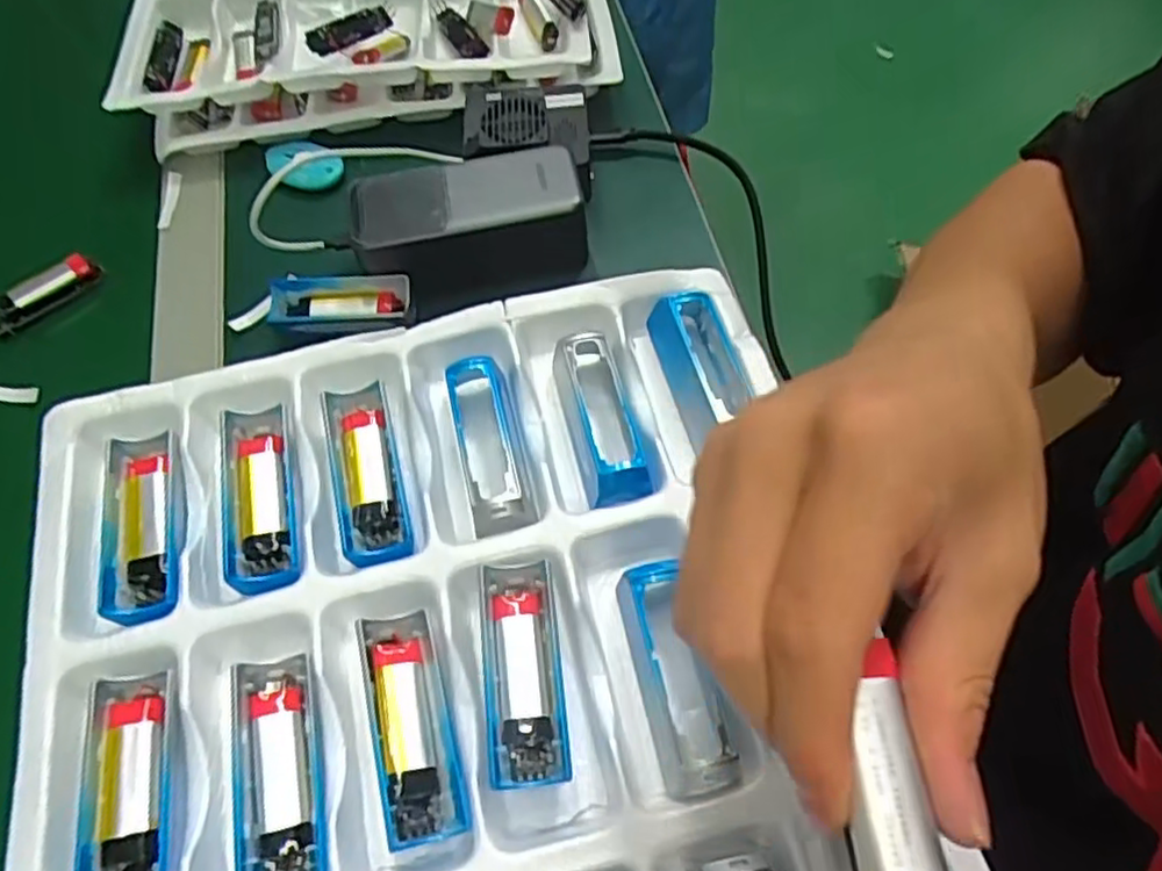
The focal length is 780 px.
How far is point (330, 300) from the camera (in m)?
0.435
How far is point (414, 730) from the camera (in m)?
0.277
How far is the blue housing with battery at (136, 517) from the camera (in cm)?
32.4
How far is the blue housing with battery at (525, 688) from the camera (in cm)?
29.2
